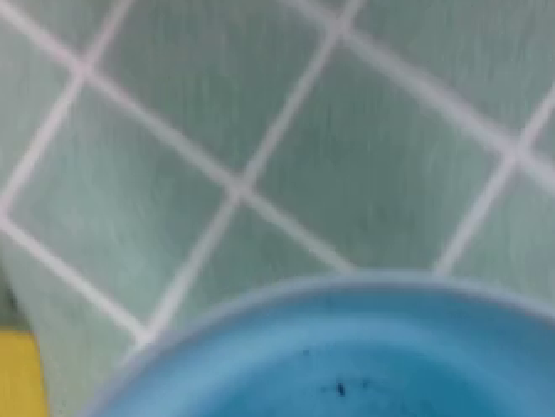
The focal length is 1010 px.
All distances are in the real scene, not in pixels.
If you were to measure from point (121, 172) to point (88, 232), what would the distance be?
1.9 centimetres

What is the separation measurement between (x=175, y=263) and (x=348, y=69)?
0.225 ft

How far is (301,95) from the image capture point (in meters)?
0.272

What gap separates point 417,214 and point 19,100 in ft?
0.378

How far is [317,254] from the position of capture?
0.265m

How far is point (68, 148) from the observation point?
0.925 feet

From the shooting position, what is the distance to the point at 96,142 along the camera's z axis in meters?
0.281

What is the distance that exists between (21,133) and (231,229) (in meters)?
0.066

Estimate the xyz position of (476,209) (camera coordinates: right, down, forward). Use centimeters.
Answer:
(5.1, 0.0, 25.9)

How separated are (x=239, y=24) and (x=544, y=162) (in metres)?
0.088

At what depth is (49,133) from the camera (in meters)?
0.283

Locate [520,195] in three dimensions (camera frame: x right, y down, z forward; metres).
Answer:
(0.061, -0.003, 0.258)

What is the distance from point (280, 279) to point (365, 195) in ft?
0.103

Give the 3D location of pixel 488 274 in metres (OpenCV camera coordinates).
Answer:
(0.053, 0.017, 0.256)

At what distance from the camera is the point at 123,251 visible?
0.274m

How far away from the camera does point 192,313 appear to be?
268 mm

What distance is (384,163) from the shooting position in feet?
0.870

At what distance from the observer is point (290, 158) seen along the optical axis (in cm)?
27.0
